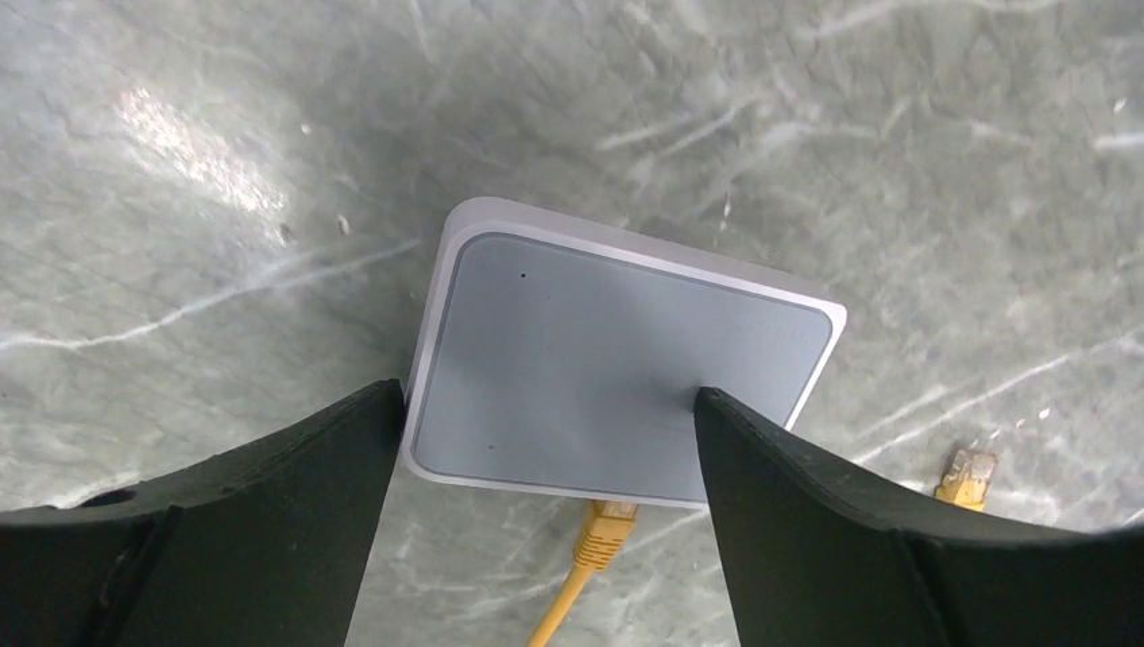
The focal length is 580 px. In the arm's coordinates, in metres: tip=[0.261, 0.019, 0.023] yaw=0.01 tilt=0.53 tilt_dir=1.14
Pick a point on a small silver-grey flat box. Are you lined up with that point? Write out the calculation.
Small silver-grey flat box: pixel (622, 351)
Spot straight below the gripper: (546, 395)
Error right in the image ≈ 0.017 m
Error up in the image ≈ 0.015 m
Image right, in the arm's axes = (cos(yaw), sin(yaw)) = (cos(0.01), sin(0.01)) = (1.000, 0.010)
Image up, in the arm's axes = (-sin(yaw), cos(yaw)) = (-0.010, 1.000)
Move = error right × image right + error up × image up = 0.017 × (1.000, 0.010) + 0.015 × (-0.010, 1.000) = (0.017, 0.015) m
Target = tip + move = (0.261, 0.019) + (0.017, 0.015) = (0.278, 0.034) m
Distance to move = √(0.017² + 0.015²) = 0.023 m
Lined up (within 0.02 m)? 0.023 ≥ 0.02, so no
